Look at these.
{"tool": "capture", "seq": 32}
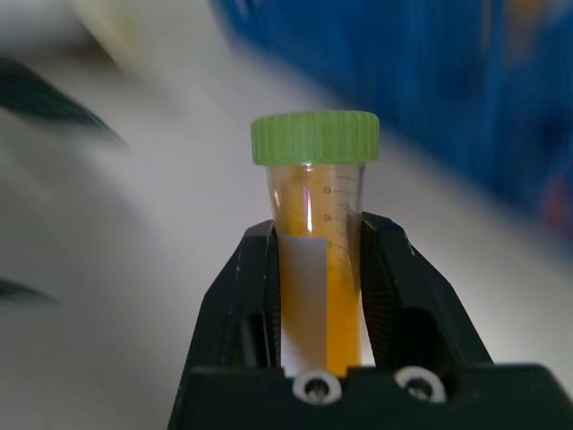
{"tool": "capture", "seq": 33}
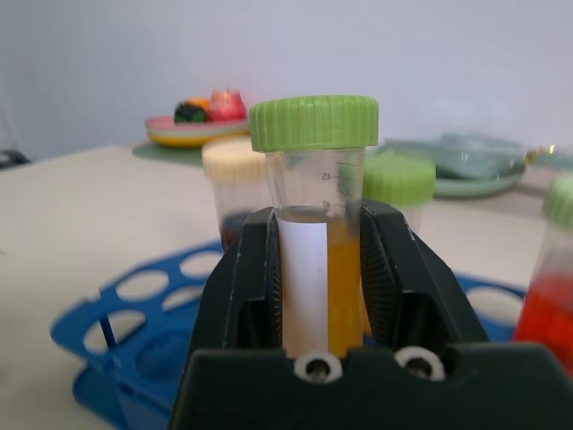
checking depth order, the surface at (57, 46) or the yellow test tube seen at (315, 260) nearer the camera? the yellow test tube seen at (315, 260)
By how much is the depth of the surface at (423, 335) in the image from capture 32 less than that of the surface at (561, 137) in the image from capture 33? 37.7 cm
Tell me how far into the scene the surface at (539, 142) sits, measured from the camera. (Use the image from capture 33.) 45.5 cm
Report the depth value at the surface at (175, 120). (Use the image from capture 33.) 68.2 cm
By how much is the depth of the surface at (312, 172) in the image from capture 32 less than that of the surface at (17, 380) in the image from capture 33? 10.2 cm
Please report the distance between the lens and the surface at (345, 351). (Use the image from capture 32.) 9.3 cm
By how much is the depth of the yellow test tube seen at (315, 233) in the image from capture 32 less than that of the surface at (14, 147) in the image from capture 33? 98.8 cm
